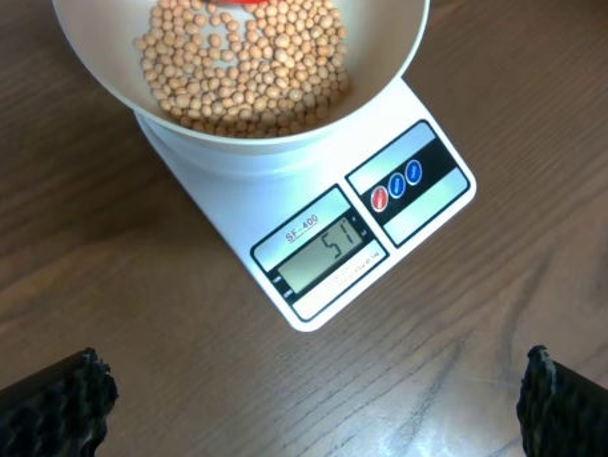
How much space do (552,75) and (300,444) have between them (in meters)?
0.314

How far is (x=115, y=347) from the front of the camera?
0.255m

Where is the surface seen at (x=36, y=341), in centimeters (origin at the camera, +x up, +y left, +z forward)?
(-6.5, 15.3, 25.1)

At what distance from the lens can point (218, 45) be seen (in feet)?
0.809

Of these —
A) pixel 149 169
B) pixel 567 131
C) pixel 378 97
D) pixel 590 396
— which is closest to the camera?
pixel 590 396

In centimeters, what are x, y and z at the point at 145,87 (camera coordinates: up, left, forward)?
(7.4, 8.3, 23.0)

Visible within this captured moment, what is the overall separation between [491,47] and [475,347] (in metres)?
0.217

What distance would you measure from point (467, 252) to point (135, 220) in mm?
215

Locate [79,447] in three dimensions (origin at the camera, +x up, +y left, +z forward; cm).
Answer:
(-4.4, 4.5, 8.8)

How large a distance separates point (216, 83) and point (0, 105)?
14.4 centimetres

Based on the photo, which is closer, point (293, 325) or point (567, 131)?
point (293, 325)

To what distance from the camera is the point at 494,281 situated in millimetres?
284

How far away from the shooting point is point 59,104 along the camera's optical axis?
10.87 inches

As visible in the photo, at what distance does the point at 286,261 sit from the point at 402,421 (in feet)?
0.401

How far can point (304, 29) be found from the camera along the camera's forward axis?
0.830 ft

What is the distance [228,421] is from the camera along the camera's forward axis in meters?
0.253

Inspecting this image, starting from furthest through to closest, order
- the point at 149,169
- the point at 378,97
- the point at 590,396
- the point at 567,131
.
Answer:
the point at 567,131
the point at 149,169
the point at 378,97
the point at 590,396

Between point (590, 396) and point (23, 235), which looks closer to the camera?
point (590, 396)

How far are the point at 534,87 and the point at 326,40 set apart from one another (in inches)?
6.64

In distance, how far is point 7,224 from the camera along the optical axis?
26.1 centimetres

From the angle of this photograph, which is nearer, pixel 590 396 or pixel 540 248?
pixel 590 396

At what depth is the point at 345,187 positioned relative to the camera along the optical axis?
0.264m

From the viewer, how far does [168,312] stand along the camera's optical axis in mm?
261
